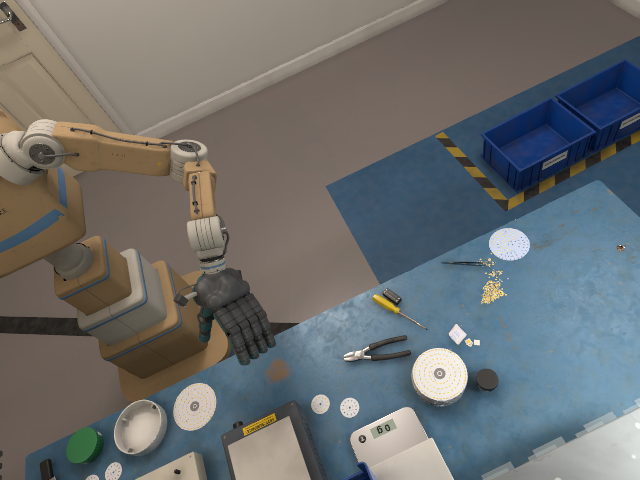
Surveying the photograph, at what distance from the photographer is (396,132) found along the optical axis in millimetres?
2697

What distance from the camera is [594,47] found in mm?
2674

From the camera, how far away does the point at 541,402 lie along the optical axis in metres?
1.082

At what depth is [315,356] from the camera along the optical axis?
127.6cm

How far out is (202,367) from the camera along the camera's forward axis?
6.476 feet

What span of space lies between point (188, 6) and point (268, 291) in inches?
66.04

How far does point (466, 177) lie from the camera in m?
2.407

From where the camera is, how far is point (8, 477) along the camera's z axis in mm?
2137

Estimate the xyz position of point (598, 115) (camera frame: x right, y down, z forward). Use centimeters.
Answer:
(141.5, -63.2, 240.9)

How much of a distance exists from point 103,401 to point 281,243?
112.8 cm

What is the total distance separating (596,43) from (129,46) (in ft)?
8.719

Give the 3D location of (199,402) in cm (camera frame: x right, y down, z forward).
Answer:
(-32.7, 44.1, 128.6)

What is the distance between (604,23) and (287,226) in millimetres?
2192

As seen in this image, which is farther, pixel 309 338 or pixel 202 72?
pixel 202 72

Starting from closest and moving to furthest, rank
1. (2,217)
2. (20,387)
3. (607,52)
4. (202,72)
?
1. (2,217)
2. (20,387)
3. (607,52)
4. (202,72)

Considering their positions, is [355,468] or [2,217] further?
[2,217]

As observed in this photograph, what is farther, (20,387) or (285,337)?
(20,387)

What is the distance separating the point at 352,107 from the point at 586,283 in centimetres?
199.0

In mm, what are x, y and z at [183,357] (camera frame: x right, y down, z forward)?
(-575, 495, 1998)

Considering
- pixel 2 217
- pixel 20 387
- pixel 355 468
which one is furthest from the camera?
pixel 20 387

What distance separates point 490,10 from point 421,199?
5.138 feet

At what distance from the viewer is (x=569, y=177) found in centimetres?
225.9

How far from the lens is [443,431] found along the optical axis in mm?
1099
